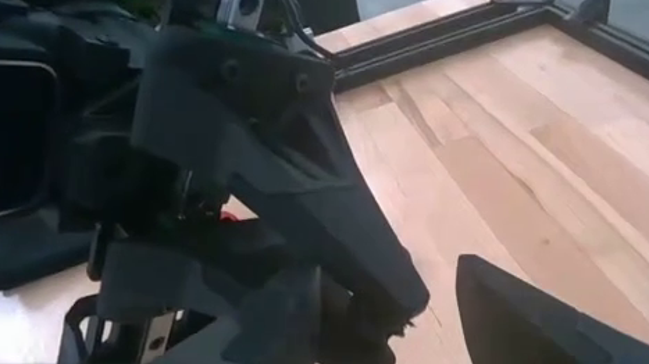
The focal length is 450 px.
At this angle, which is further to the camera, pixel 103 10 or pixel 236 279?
pixel 103 10

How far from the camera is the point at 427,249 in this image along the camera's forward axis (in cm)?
36.2

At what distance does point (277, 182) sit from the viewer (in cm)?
10.6

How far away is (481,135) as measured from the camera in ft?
1.479

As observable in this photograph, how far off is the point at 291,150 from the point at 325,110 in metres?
0.023

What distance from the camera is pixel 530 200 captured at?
0.372 meters

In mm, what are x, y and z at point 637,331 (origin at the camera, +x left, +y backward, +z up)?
(-199, -269, -95)

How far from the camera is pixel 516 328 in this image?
0.073 m

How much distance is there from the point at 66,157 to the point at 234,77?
0.177 ft

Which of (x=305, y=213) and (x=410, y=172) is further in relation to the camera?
(x=410, y=172)

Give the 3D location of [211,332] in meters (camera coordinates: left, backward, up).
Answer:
(0.017, -0.068, -0.023)

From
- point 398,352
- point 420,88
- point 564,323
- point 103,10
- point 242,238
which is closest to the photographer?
point 564,323

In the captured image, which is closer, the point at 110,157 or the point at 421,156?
the point at 110,157

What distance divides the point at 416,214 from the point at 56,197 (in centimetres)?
30.5

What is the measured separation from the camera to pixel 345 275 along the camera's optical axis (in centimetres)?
10.0

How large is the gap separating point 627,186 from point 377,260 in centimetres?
35.0

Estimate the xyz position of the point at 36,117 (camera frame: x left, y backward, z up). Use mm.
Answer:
(76, -124, 17)

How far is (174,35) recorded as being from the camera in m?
0.110

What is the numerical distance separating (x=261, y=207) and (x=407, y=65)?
51.6 centimetres

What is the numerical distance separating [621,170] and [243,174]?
0.377 meters

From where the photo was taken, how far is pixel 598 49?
50.9 centimetres

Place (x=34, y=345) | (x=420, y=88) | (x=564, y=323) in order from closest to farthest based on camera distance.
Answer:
1. (x=564, y=323)
2. (x=34, y=345)
3. (x=420, y=88)

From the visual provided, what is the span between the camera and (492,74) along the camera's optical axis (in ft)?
1.742
